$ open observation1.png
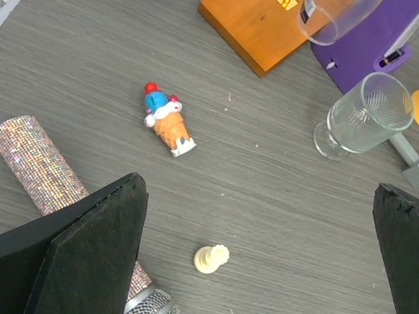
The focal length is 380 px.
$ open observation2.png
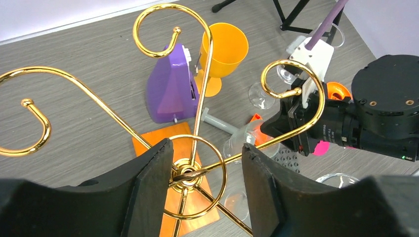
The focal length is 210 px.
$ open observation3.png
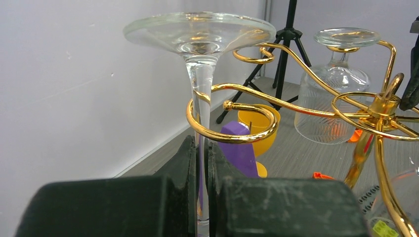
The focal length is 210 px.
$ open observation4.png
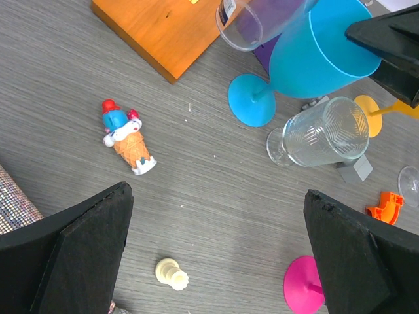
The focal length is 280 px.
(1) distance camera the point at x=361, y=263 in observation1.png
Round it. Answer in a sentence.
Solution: As far as I can tell, the point at x=361, y=263 in observation1.png is 17 in from the camera.
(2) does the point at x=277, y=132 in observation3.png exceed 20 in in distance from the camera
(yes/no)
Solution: Yes.
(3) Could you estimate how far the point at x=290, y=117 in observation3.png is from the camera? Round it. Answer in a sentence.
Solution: The image puts the point at x=290, y=117 in observation3.png at a depth of 28 in.
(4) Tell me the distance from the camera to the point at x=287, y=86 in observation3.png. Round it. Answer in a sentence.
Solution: The z-distance from the camera to the point at x=287, y=86 in observation3.png is 35 in.
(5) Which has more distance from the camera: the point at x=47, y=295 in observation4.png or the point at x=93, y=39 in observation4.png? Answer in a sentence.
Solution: Of the pair the point at x=93, y=39 in observation4.png and the point at x=47, y=295 in observation4.png, the one farther out is the point at x=93, y=39 in observation4.png.
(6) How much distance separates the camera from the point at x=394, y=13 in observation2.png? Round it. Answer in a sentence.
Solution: Measured from the camera, the point at x=394, y=13 in observation2.png is 24 in away.
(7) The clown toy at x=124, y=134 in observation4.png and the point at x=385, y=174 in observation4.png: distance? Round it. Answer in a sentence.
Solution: The clown toy at x=124, y=134 in observation4.png and the point at x=385, y=174 in observation4.png are 17 in apart.
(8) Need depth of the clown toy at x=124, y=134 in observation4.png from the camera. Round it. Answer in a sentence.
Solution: The distance from the camera to the clown toy at x=124, y=134 in observation4.png is 11 in.
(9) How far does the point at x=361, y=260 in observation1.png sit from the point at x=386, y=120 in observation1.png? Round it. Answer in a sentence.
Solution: A string stretched from the point at x=386, y=120 in observation1.png to the point at x=361, y=260 in observation1.png would measure 7 in.
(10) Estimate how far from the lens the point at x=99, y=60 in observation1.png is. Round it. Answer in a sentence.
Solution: Seen from the camera, the point at x=99, y=60 in observation1.png lies at a depth of 17 in.
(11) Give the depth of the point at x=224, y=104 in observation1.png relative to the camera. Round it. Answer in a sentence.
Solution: From the lens, the point at x=224, y=104 in observation1.png is about 18 in away.
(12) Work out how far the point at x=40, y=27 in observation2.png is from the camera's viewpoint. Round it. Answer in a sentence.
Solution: The camera sees the point at x=40, y=27 in observation2.png at a depth of 19 in.
